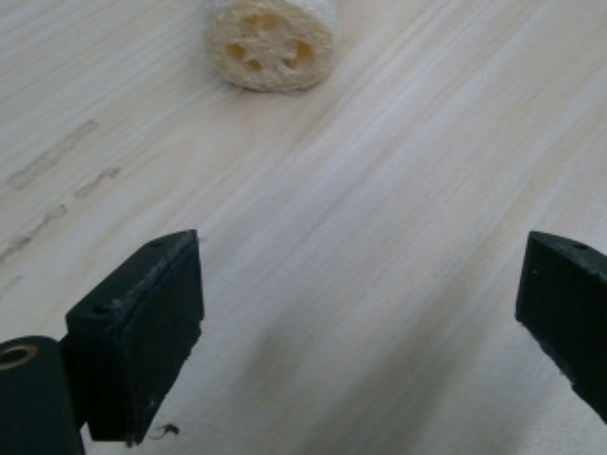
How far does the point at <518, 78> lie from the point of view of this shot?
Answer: That's 162 millimetres.
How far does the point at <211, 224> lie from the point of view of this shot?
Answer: That's 148 millimetres.
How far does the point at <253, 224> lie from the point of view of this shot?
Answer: That's 146 millimetres.
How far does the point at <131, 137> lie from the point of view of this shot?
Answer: That's 167 millimetres.
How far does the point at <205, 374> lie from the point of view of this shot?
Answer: That's 127 millimetres.
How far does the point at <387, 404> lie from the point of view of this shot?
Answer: That's 119 millimetres.
